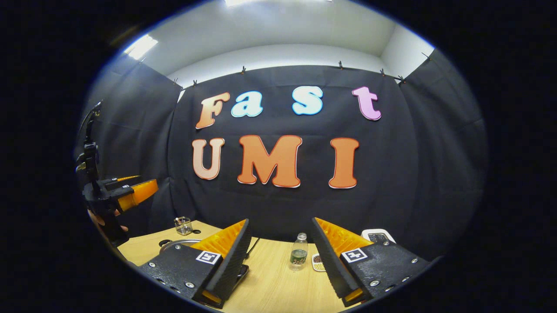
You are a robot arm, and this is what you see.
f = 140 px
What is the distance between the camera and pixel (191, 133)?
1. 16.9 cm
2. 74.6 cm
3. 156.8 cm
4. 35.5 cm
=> 2
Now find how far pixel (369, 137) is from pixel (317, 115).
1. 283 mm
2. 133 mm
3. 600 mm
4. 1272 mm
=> 1
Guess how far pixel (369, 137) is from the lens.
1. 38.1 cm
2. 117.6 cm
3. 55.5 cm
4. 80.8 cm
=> 3
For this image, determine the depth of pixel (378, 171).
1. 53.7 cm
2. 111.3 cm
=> 1
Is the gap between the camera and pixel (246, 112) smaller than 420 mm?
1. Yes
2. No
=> 2
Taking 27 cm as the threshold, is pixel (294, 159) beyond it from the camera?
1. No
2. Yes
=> 2
